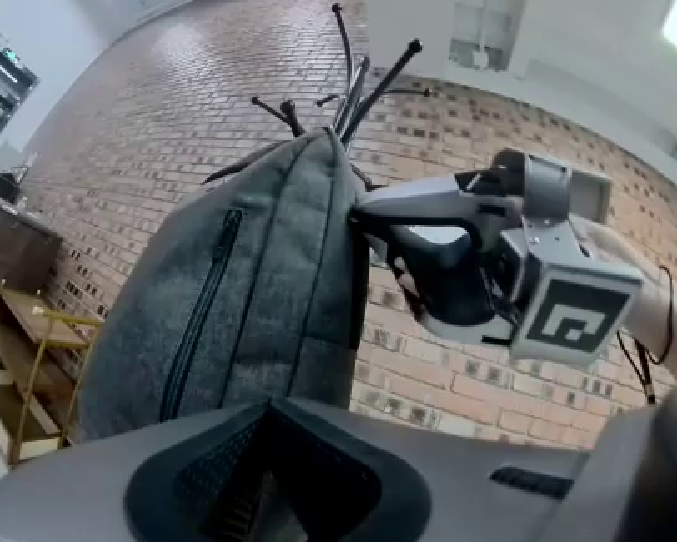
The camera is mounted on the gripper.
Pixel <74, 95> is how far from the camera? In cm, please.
181.1 centimeters
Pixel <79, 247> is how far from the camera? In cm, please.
94.4 centimeters
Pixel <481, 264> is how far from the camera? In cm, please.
16.8 centimeters
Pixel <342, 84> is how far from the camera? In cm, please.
115.5 centimeters
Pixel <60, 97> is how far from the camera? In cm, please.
186.8 centimeters
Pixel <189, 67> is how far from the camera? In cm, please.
143.0 centimeters
